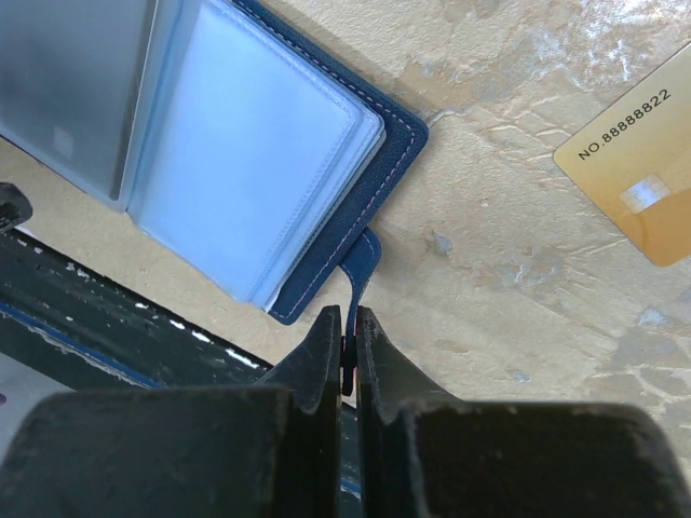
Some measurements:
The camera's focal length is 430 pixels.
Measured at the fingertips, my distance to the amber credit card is 9.8 cm.
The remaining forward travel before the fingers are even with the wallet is 4.1 cm.
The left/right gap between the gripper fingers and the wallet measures 4.9 cm to the left.
